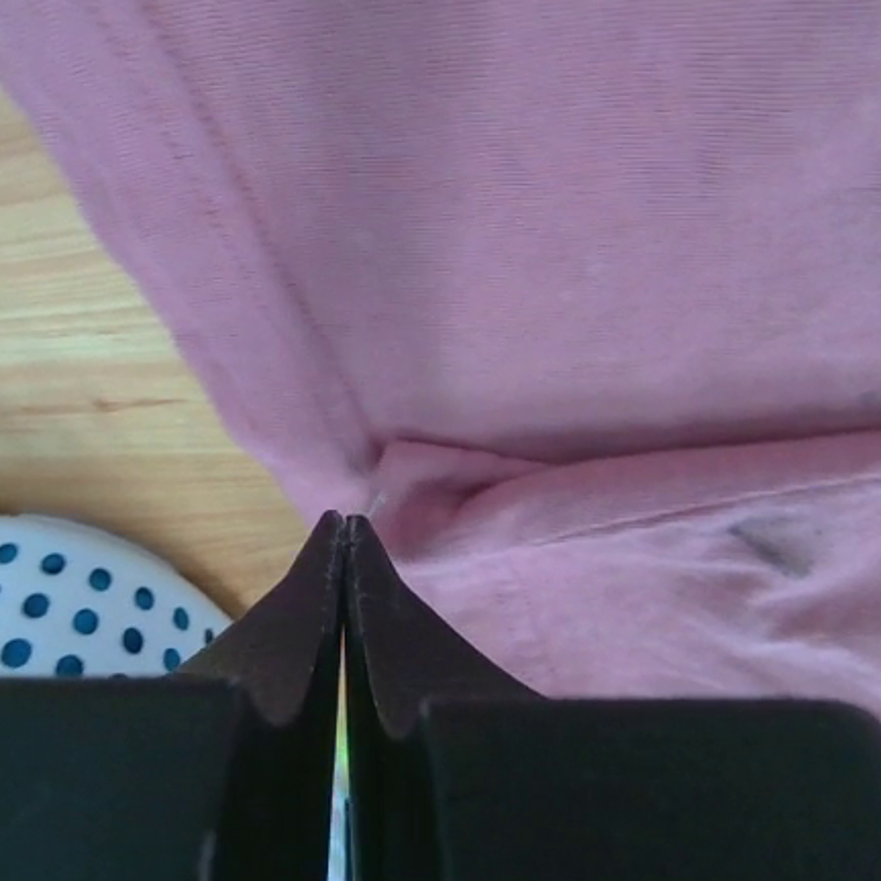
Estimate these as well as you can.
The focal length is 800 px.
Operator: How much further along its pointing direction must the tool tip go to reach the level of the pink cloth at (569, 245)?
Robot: Around 1.5 cm to go.
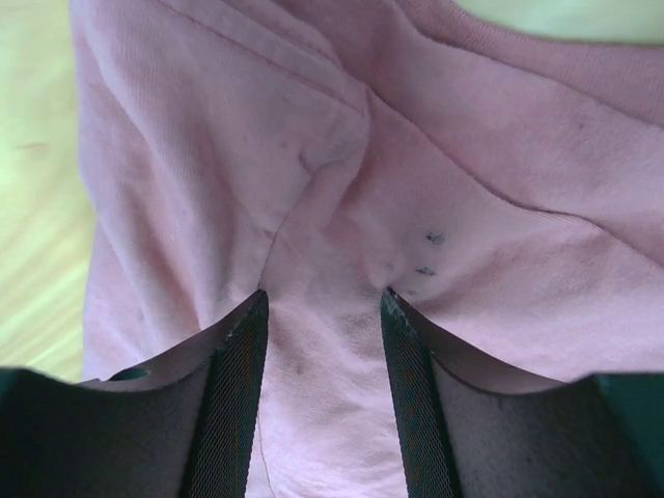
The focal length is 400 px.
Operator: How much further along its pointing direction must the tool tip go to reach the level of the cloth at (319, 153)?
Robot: Around 1.9 cm to go.
